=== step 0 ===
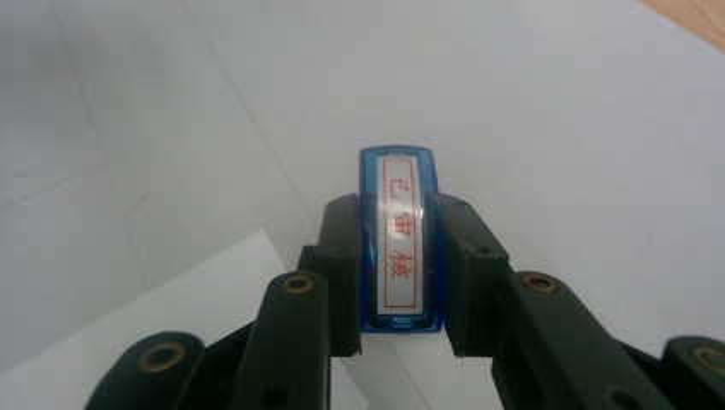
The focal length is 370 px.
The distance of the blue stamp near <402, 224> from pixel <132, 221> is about nineteen centimetres.
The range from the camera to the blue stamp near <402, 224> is nine centimetres.
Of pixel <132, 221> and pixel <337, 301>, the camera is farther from pixel <132, 221>.
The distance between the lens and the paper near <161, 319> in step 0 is eighteen centimetres.
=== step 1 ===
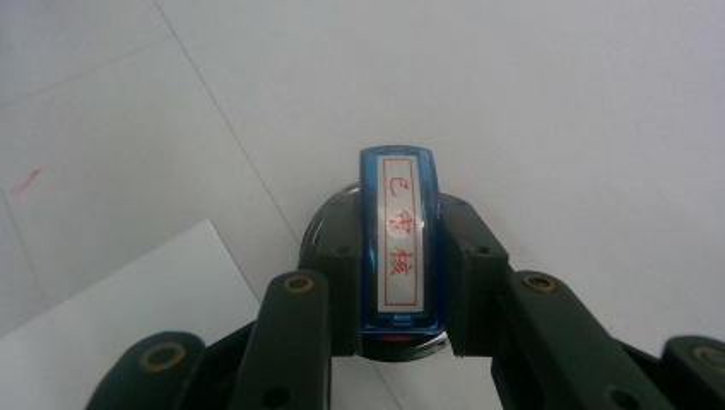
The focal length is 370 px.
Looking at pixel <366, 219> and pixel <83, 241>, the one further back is pixel <83, 241>.
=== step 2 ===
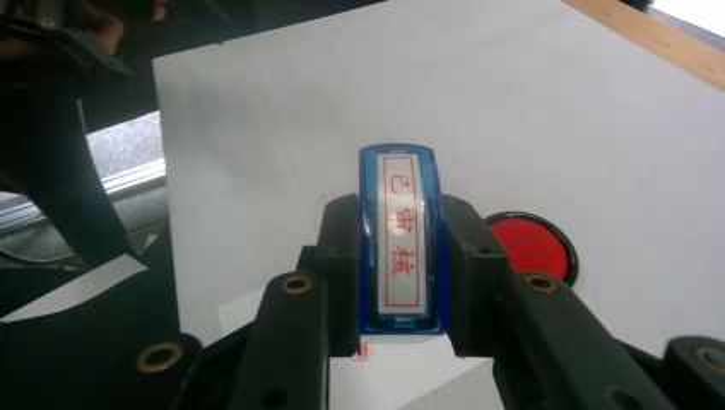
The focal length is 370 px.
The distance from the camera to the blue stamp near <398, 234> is nine centimetres.
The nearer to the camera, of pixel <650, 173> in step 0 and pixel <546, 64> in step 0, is pixel <650, 173> in step 0.
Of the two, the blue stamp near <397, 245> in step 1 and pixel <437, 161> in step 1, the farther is pixel <437, 161> in step 1.
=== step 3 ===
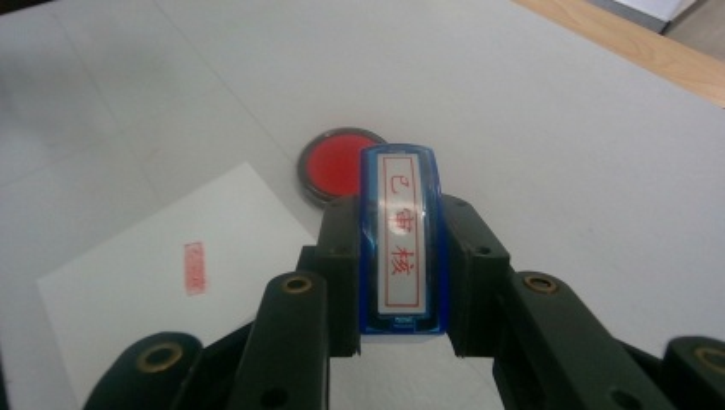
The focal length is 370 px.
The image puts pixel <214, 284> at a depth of twenty-two centimetres.
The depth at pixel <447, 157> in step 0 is twenty-two centimetres.
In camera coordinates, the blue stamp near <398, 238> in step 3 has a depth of eight centimetres.
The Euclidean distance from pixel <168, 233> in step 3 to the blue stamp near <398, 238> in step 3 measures twenty-one centimetres.
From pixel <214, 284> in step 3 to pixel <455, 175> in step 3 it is eighteen centimetres.
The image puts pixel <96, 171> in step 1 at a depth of sixteen centimetres.
